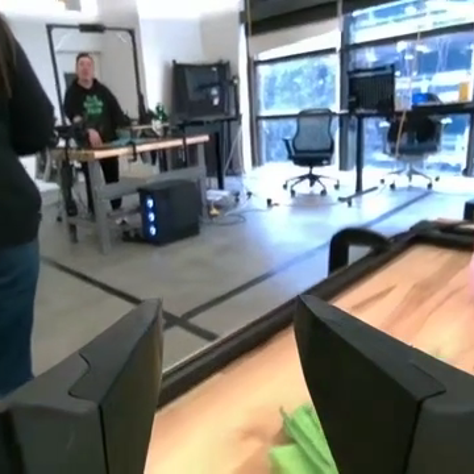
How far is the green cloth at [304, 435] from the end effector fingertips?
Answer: 25.8 cm
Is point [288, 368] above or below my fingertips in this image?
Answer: below
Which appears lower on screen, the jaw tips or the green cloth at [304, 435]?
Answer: the green cloth at [304, 435]
